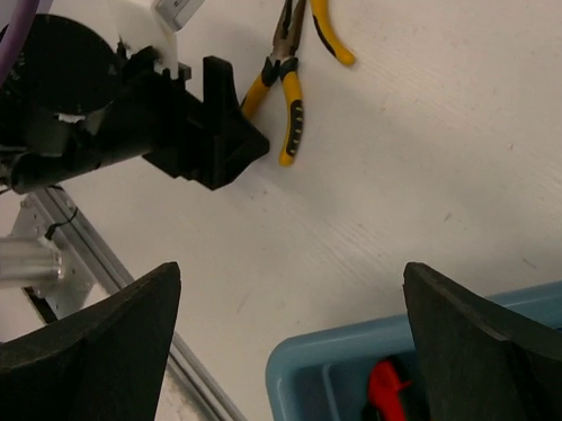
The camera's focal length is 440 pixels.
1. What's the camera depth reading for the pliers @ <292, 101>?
Looks like 0.387 m.
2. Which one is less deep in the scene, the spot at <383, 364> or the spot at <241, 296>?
The spot at <383, 364> is closer to the camera.
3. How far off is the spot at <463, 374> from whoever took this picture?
Maybe 0.096 m.
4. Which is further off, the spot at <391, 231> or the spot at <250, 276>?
Looks like the spot at <250, 276>.
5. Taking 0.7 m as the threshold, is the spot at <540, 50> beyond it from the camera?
nope
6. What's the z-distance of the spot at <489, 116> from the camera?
That's 0.308 m.
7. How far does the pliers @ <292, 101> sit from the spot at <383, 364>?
About 0.226 m.
